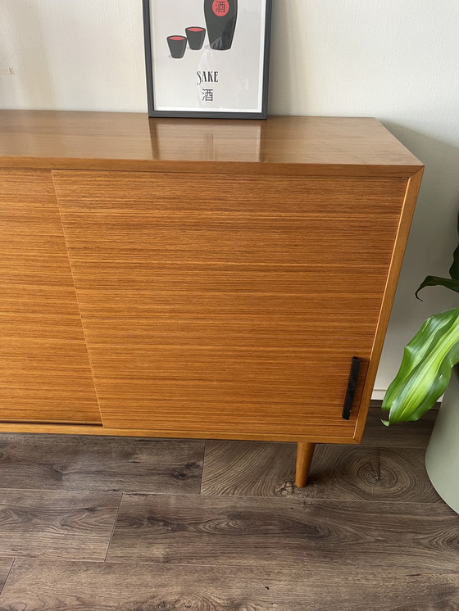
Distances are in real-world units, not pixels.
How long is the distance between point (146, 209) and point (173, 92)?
0.39 metres

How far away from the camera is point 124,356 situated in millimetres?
999

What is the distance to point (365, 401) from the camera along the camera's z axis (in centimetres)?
103

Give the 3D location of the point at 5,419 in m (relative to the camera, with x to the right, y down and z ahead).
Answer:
(-0.54, 0.27, 1.15)

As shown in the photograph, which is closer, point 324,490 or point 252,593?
point 252,593

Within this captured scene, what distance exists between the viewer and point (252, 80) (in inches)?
41.0

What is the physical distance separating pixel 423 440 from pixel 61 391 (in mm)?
1016

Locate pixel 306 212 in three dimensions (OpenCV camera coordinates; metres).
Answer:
(0.13, -0.16, 0.81)

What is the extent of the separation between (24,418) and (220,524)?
0.54 metres

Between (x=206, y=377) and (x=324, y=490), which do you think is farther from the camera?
(x=324, y=490)

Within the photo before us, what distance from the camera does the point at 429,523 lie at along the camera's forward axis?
1.17 m

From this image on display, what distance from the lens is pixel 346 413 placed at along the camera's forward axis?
1.04m

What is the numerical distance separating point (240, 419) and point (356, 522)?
410 millimetres

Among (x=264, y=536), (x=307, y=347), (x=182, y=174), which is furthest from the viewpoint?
(x=264, y=536)

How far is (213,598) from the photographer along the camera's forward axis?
103 centimetres

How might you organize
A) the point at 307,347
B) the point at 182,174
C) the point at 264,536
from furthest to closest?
the point at 264,536 > the point at 307,347 > the point at 182,174

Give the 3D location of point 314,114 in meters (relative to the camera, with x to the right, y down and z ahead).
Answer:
(0.20, -0.45, 1.12)

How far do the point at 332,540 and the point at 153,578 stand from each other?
42 centimetres

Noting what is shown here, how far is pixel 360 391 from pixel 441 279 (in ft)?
1.10

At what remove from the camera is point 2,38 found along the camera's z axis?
1063 mm

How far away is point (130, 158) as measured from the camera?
781 millimetres

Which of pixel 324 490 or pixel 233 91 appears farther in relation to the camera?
pixel 324 490

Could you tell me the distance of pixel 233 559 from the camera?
43.1 inches
